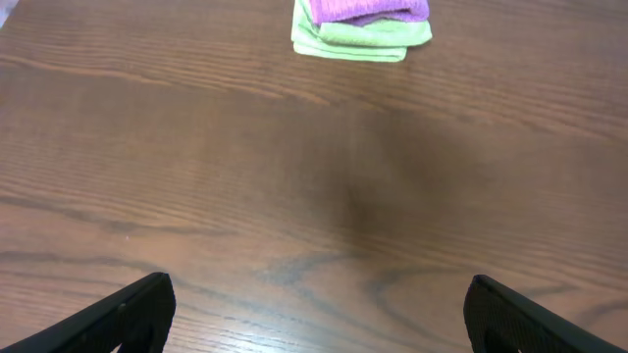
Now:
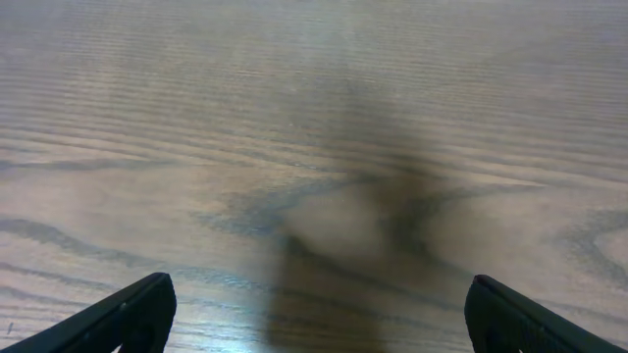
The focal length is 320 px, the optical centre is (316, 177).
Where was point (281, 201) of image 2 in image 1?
[300, 265]
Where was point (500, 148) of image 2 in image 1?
[441, 241]
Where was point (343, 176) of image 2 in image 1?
[339, 251]
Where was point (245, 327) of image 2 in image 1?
[275, 340]
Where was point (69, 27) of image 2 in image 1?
[166, 126]
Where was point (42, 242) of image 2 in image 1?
hidden
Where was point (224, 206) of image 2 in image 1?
[266, 265]
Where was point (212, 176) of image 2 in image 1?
[259, 245]
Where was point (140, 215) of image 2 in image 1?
[215, 266]
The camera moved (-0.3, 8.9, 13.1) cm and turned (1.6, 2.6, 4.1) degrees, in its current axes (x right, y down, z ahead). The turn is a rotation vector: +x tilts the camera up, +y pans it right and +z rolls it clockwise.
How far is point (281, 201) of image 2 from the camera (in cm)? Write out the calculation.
In image 1: (300, 265)
Lens distortion: small
Without the rotation = (300, 265) rotated by (-1.6, -2.6, -4.1) degrees = (292, 276)
Disparity in y = 276 - 201 = 75 px
Pixels from centre = 276 - 177 = 99 px
Depth = (focal length × move down - pixels from centre × move ahead) / disparity = (320 × 8.9 - 99 × 13.1) / 75 = (2848 - 1296.9) / 75 = 1551.1 / 75 = 20.7 cm
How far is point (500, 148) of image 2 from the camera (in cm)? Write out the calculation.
In image 1: (441, 241)
Lens distortion: small
Without the rotation = (441, 241) rotated by (-1.6, -2.6, -4.1) degrees = (430, 241)
Disparity in y = 241 - 148 = 93 px
Pixels from centre = 241 - 177 = 64 px
Depth = (focal length × move down - pixels from centre × move ahead) / disparity = (320 × 8.9 - 64 × 13.1) / 93 = (2848 - 838.4) / 93 = 2009.6 / 93 = 21.6 cm
